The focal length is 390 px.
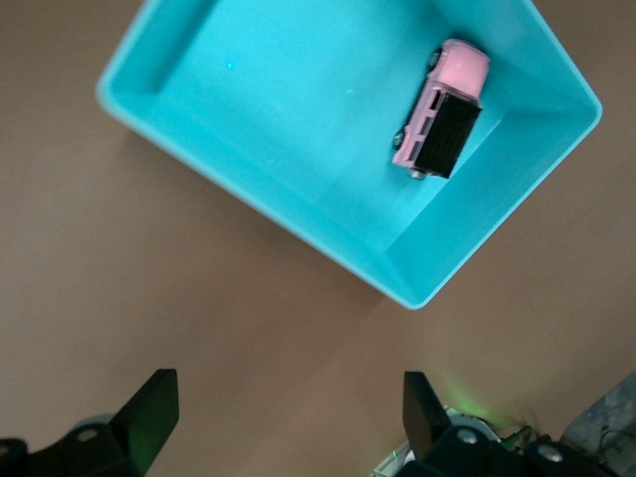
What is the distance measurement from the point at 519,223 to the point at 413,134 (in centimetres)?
20.9

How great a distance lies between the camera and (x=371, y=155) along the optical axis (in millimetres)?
404

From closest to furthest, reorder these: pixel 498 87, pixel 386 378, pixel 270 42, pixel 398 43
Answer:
pixel 270 42 < pixel 398 43 < pixel 498 87 < pixel 386 378

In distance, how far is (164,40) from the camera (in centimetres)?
28.8

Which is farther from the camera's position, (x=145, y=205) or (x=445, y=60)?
(x=145, y=205)

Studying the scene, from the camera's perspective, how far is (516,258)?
0.502 m

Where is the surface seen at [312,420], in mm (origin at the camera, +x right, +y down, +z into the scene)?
(-11, 259, 549)

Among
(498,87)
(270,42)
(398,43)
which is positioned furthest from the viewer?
(498,87)

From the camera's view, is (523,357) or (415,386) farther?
(523,357)

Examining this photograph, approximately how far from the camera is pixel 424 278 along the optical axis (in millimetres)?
385

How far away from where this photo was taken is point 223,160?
1.055 feet

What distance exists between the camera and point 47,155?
339 mm

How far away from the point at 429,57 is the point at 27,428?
61.3 centimetres

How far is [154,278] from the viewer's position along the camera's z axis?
1.342ft

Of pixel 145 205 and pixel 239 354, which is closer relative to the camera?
pixel 145 205

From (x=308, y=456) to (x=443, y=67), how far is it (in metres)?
0.554

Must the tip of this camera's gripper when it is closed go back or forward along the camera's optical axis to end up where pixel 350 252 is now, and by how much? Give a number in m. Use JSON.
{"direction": "forward", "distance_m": 0.205}

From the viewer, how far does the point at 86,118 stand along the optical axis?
13.12 inches

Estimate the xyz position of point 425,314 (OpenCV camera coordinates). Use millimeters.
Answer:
(140, 99, 510)

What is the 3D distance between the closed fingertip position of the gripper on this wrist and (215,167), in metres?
0.187

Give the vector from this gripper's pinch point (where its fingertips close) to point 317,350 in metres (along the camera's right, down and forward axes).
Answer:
(0.007, 0.083, 0.333)

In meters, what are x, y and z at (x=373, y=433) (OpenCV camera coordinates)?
(0.081, 0.298, 0.588)

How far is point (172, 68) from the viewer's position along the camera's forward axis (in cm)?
32.9

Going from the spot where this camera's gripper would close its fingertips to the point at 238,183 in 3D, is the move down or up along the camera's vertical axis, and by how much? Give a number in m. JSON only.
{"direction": "up", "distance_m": 0.104}

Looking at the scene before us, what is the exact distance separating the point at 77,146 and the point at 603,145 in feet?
1.862

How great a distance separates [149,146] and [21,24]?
124mm
